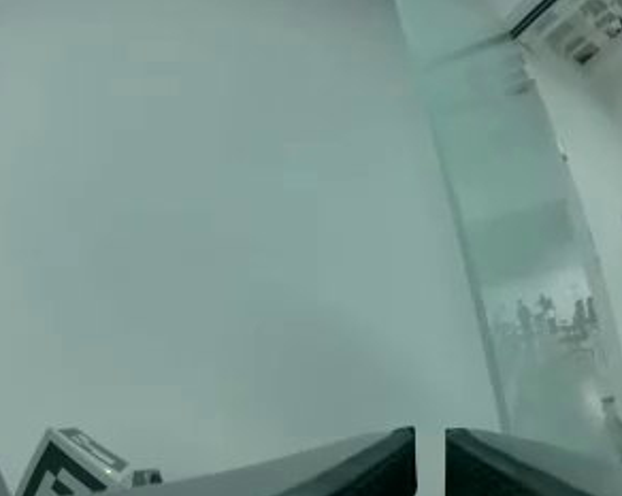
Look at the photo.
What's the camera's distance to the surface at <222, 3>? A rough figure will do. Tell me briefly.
About 941 mm from the camera.
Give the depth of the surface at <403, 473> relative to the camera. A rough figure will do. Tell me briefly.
Maybe 88 mm.
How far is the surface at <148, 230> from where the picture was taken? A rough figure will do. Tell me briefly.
Close to 667 mm.
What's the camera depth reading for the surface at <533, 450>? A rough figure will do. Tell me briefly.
Approximately 64 mm.
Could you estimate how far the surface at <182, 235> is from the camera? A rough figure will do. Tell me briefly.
Approximately 683 mm.
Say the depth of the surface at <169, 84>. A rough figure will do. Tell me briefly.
795 mm or so.
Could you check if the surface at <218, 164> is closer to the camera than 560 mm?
No.
